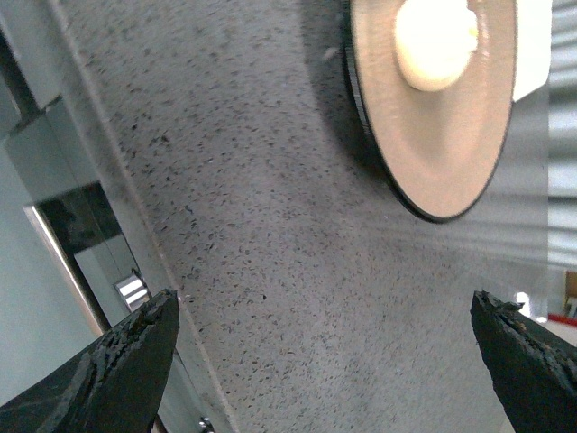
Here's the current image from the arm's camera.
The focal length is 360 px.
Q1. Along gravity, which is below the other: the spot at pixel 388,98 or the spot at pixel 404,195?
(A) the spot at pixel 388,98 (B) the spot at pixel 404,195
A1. A

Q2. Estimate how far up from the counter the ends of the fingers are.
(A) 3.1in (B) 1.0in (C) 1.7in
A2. A

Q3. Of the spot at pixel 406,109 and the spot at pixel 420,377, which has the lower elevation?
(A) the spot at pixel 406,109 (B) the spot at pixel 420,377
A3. B

